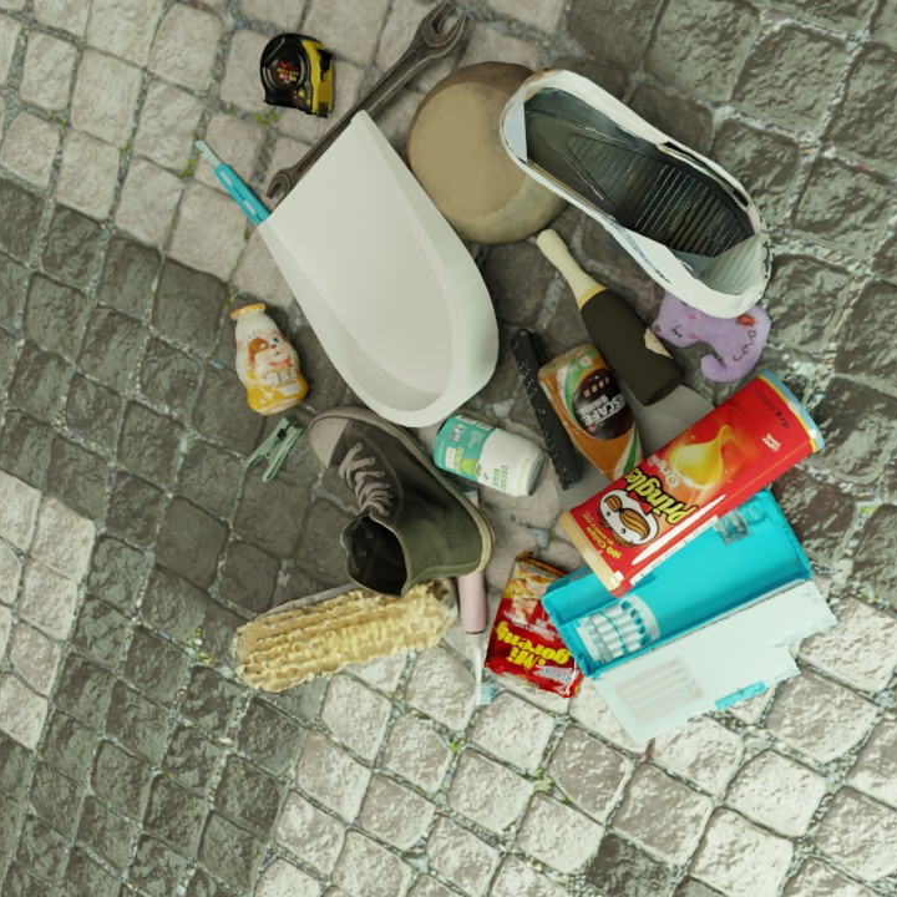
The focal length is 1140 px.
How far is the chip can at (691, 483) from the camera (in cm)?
95.8
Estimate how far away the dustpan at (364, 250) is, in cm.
105.5
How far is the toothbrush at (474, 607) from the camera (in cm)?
113.2
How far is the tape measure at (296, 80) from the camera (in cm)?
109.3
